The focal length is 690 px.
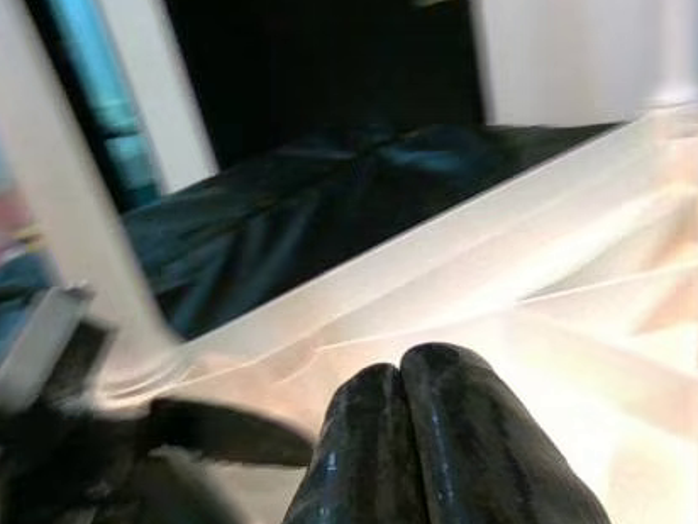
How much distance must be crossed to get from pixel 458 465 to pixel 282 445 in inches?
9.34

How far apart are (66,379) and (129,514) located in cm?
5.8

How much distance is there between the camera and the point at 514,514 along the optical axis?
0.196ft

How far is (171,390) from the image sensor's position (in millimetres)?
348

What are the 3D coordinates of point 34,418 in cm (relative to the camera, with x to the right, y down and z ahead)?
(-11.2, 5.6, 24.2)

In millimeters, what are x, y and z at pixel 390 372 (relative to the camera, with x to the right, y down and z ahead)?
(5, 14, 88)

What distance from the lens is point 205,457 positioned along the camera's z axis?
293mm

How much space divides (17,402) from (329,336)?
190 millimetres

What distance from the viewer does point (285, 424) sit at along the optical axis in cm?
29.7

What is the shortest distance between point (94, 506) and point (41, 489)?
0.020 meters

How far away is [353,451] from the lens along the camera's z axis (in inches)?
2.76

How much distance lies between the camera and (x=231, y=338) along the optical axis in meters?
0.386

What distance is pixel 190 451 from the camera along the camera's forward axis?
294mm

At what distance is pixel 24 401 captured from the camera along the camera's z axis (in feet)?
0.777

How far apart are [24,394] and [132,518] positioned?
65 millimetres

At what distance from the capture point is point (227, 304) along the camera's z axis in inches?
18.60

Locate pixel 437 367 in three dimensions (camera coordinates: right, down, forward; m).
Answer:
(0.011, 0.013, 0.082)
